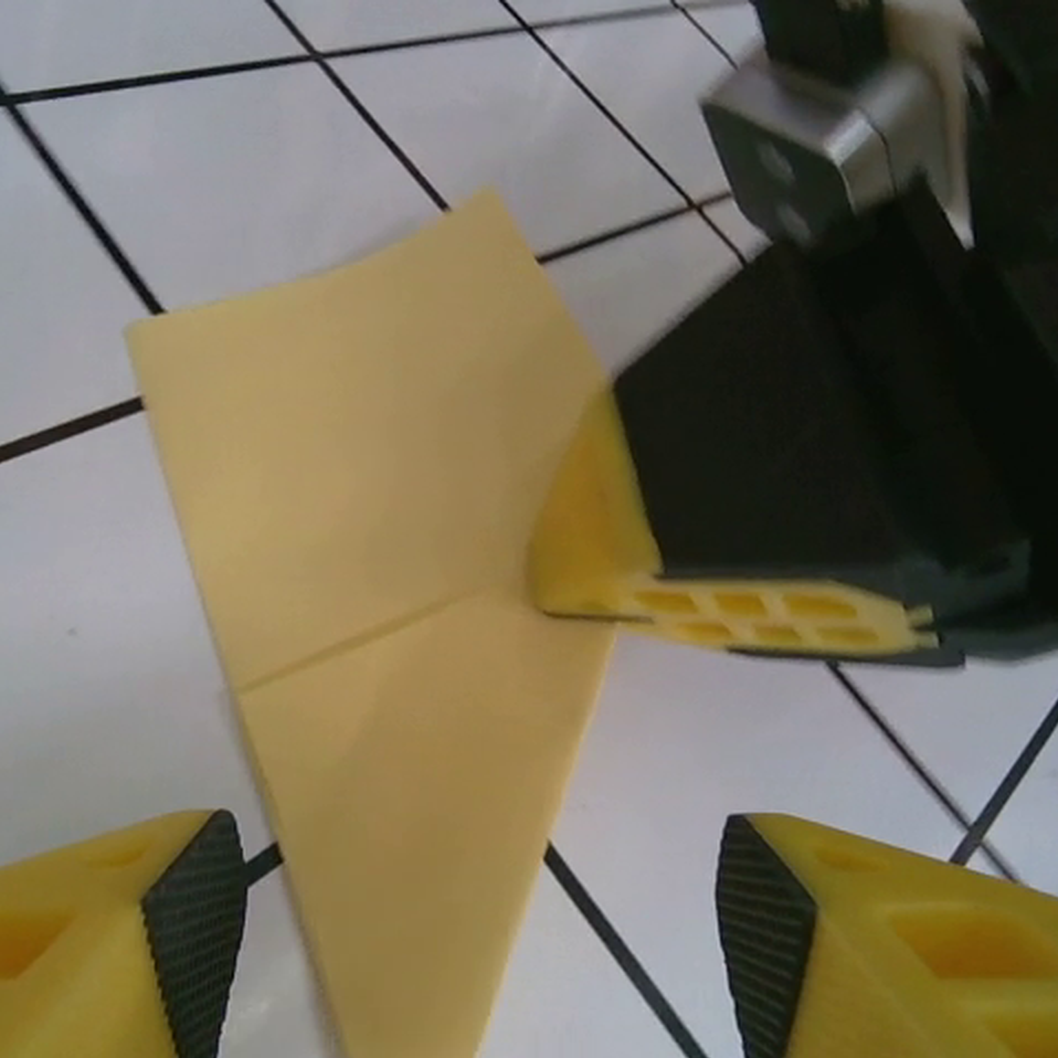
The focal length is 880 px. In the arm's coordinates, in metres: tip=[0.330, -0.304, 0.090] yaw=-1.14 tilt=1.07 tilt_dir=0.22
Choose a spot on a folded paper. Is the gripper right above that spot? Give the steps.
Folded paper: at (385, 597)
Spot straight below the gripper: (320, 950)
Gap right in the image ~ 0.007 m
Gap up in the image ~ 0.073 m
Image right, in the arm's axes = (cos(yaw), sin(yaw)) = (cos(-1.14), sin(-1.14)) = (0.418, -0.909)
Image up, in the arm's axes = (-sin(yaw), cos(yaw)) = (0.909, 0.418)
Move = gap right * image right + gap up * image up = 0.007 * (0.418, -0.909) + 0.073 * (0.909, 0.418) = (0.069, 0.024) m
New position = tip + move = (0.330, -0.304) + (0.069, 0.024) = (0.399, -0.280) m
Length of the move = sqrt(0.069**2 + 0.024**2) = 0.073 m
Lined up (within 0.02 m)? 0.073 >= 0.02, so no
